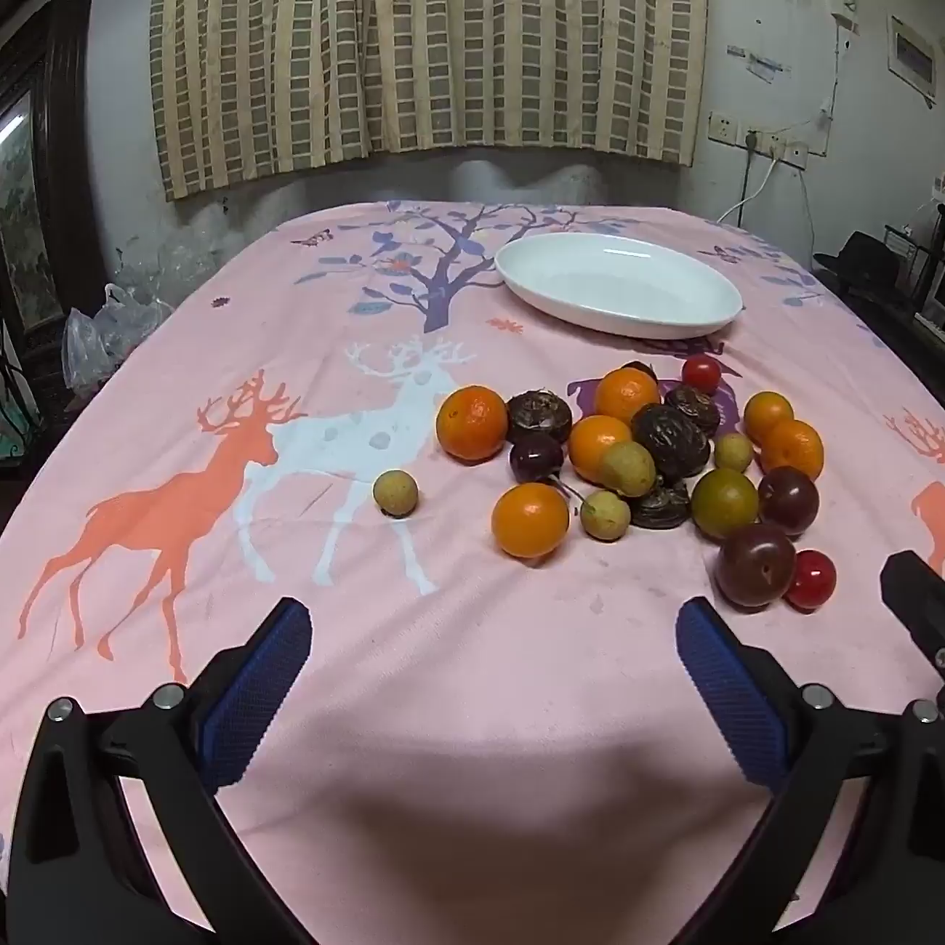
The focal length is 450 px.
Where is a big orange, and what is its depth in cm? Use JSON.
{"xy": [472, 418], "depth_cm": 24.7}
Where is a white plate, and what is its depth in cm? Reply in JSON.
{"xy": [593, 280], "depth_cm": 44.9}
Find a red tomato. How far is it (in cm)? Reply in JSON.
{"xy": [815, 576], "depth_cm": 17.6}
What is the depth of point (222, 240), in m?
1.035
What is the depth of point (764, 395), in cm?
26.6
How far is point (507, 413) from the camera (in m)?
0.267
